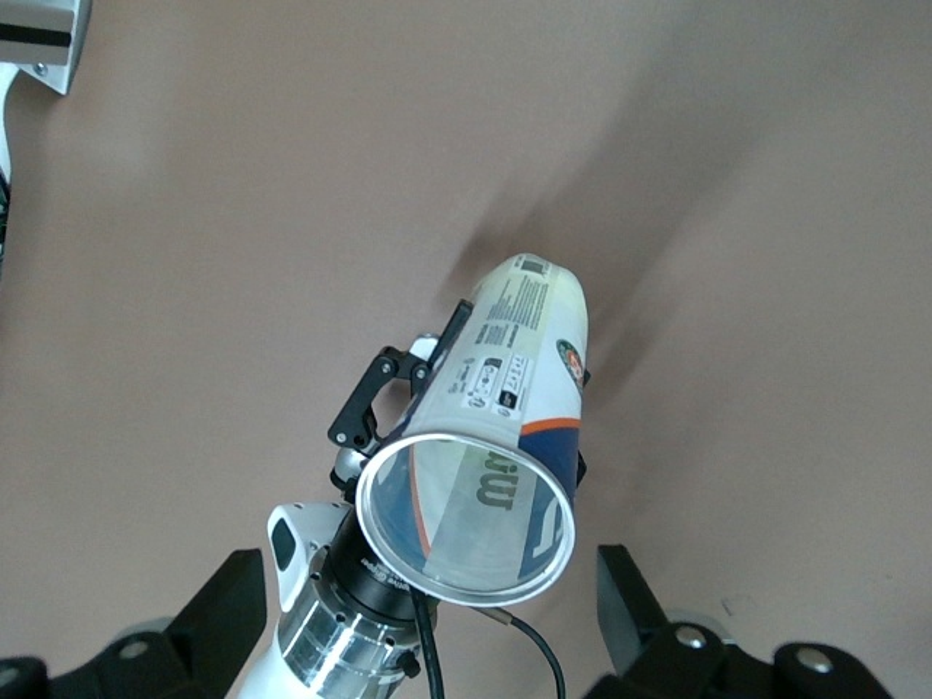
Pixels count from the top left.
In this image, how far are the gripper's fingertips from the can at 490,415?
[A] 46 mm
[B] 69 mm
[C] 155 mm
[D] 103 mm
A
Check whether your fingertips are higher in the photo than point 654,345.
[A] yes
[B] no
B
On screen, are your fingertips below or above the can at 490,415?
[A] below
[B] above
A
